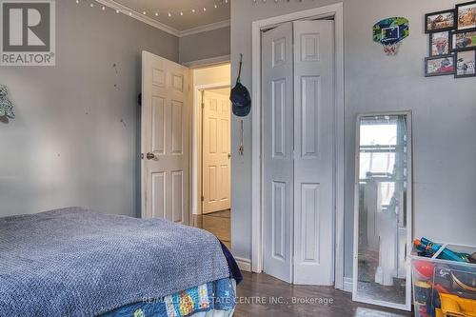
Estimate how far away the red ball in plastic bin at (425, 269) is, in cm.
203.7
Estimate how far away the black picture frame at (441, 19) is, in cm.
229.5
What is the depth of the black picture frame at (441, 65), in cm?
229.9
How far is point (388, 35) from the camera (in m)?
2.459
